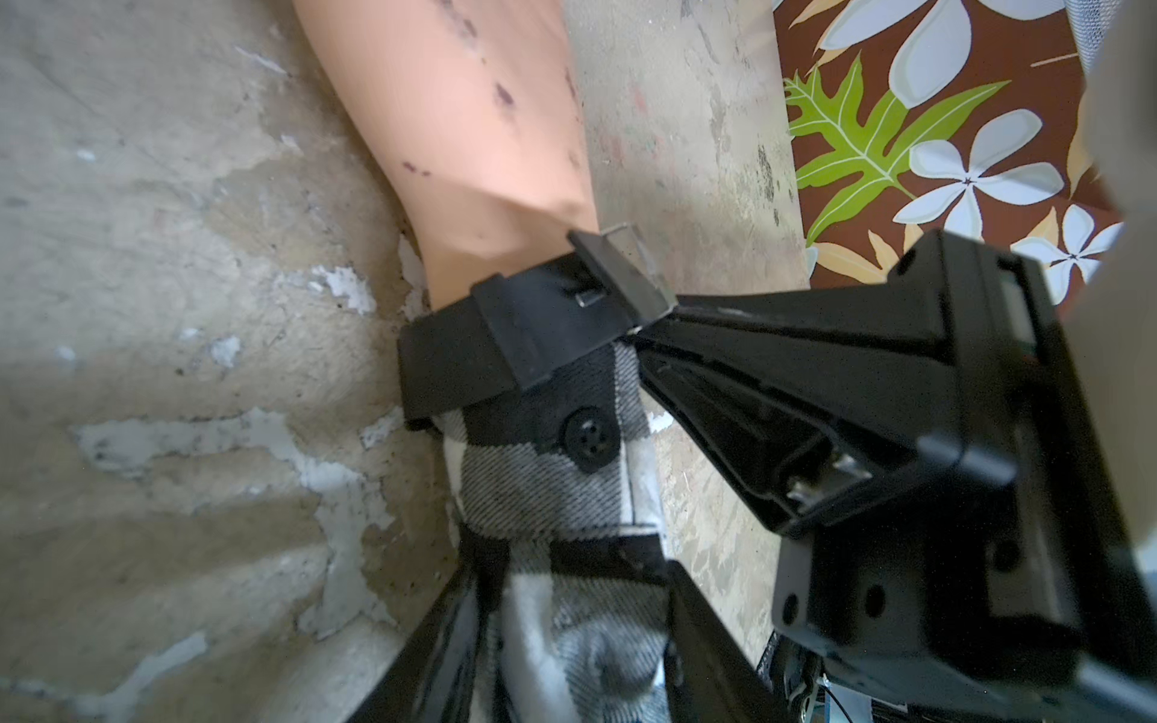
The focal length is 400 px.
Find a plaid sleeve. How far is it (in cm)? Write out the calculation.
Location: (560, 528)
Edge pixels: (463, 551), (663, 529)
Apparent size = sqrt((663 - 463)^2 + (551 - 529)^2) = 201 px
Physical size ≈ 4.3 cm
Distance from the camera = focal length * physical size / apparent size = 400 * 4.3 / 201 = 8.6 cm
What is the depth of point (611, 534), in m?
0.082
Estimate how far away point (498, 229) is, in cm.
9.7
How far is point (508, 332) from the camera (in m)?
0.081
